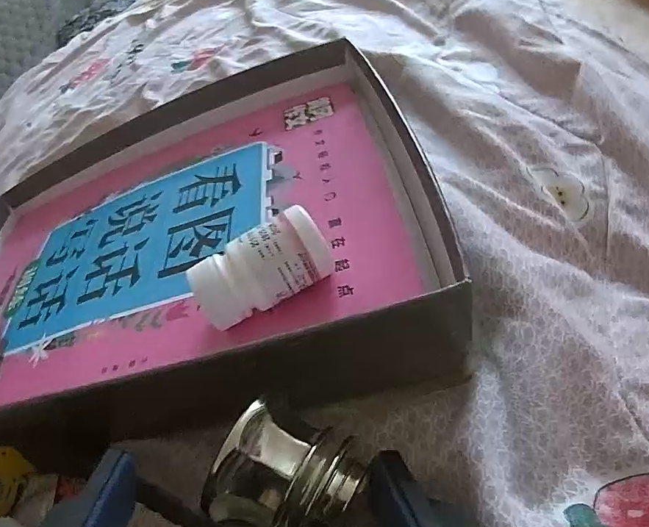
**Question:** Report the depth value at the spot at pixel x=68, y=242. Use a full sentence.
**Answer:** The range from the camera to the spot at pixel x=68, y=242 is 26.0 cm.

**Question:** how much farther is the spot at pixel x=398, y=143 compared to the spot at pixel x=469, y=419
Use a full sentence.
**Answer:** The distance from the camera to the spot at pixel x=398, y=143 exceeds that to the spot at pixel x=469, y=419 by 7.1 cm.

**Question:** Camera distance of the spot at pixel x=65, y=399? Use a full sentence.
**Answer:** In camera coordinates, the spot at pixel x=65, y=399 has a depth of 12.4 cm.

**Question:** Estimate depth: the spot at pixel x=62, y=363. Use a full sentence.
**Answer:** The depth of the spot at pixel x=62, y=363 is 18.0 cm.

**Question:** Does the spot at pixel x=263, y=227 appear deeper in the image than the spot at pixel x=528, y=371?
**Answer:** Yes

